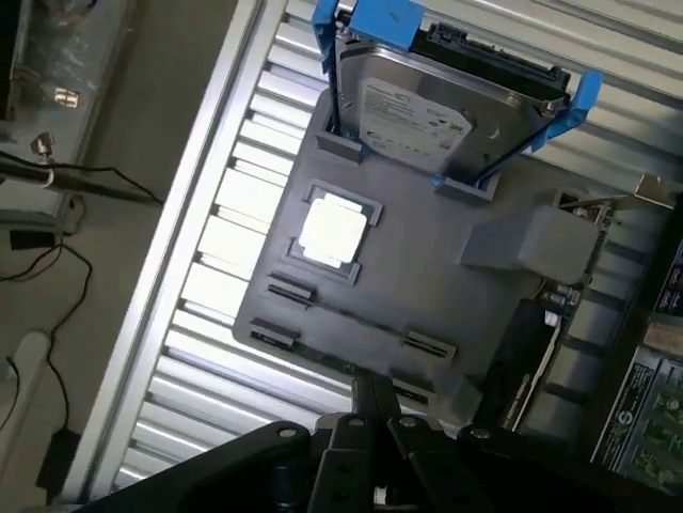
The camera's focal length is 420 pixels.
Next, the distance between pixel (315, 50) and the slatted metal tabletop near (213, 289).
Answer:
approximately 20.4 cm
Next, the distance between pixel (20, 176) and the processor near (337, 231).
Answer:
approximately 31.3 cm
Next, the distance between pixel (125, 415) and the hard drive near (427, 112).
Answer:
approximately 31.6 cm
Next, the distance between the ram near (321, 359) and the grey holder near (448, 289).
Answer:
approximately 11.1 cm
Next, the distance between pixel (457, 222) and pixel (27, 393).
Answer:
approximately 139.5 cm
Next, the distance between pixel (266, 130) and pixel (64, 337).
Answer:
approximately 119.8 cm
